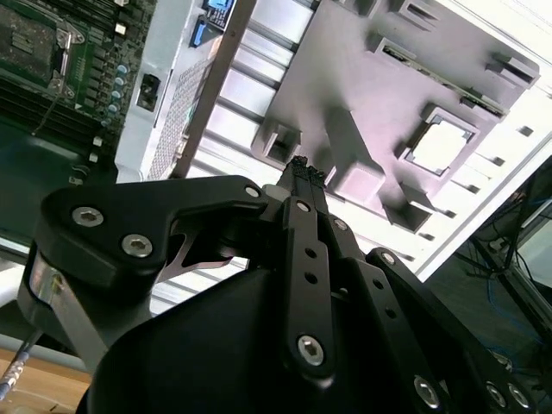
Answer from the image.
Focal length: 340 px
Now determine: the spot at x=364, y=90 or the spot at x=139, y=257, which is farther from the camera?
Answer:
the spot at x=364, y=90
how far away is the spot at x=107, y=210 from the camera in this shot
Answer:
approximately 3.1 in
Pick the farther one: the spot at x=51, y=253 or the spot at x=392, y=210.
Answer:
the spot at x=392, y=210
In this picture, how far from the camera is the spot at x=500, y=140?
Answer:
approximately 14.4 in
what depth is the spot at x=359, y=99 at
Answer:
approximately 13.5 in
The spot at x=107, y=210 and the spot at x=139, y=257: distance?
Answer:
approximately 0.6 in
